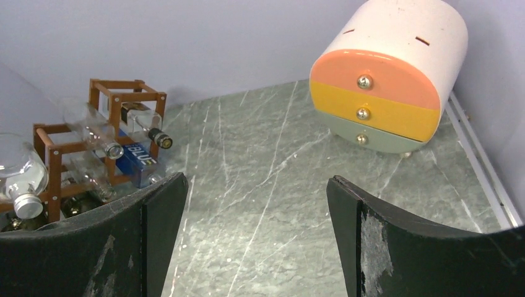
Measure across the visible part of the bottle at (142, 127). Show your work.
Real size ≈ 8.0 cm
Edge pixels: (128, 134), (161, 118)
Size in pixels = √((161 - 128)² + (134 - 118)²) = 37 px
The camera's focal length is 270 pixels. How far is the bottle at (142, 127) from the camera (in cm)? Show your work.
Depth = focal length · real size / size in pixels = 270 · 8.0 / 37 = 58.4 cm
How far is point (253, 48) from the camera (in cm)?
70.0
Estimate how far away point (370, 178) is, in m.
0.548
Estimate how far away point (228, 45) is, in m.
0.696
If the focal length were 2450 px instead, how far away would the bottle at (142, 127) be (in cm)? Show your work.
Depth = focal length · real size / size in pixels = 2450 · 8.0 / 37 = 529.7 cm
